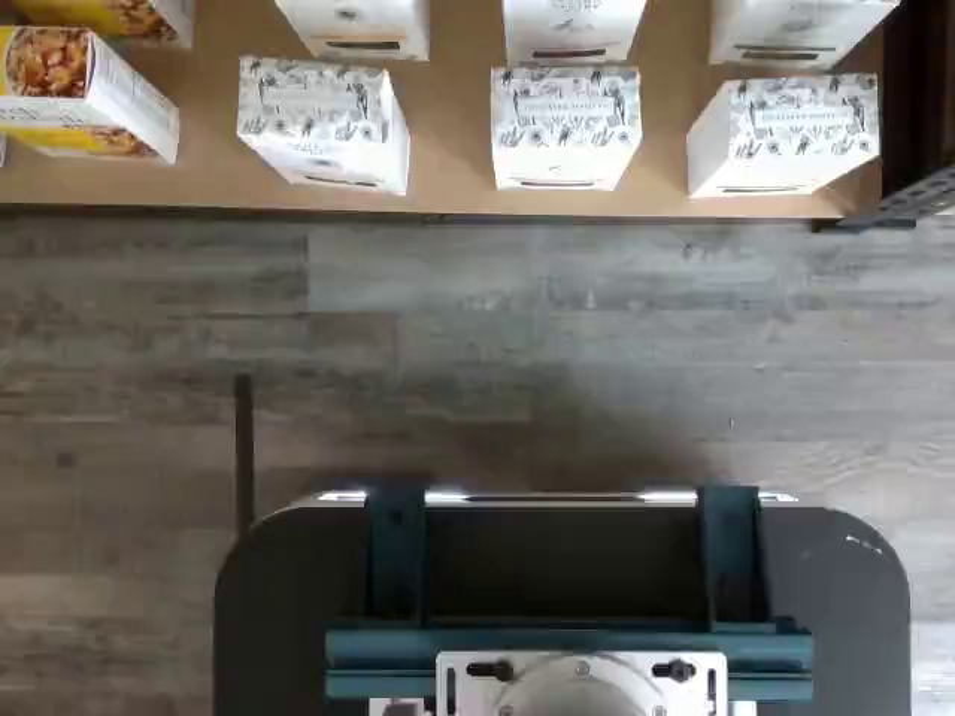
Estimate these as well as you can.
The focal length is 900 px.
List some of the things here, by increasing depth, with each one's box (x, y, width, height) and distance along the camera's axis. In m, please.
- yellow and white food box: [0, 25, 179, 139], 0.728 m
- white patterned box: [686, 75, 194, 123], 0.731 m
- white patterned box: [491, 67, 151, 124], 0.738 m
- white patterned box: [237, 57, 173, 138], 0.740 m

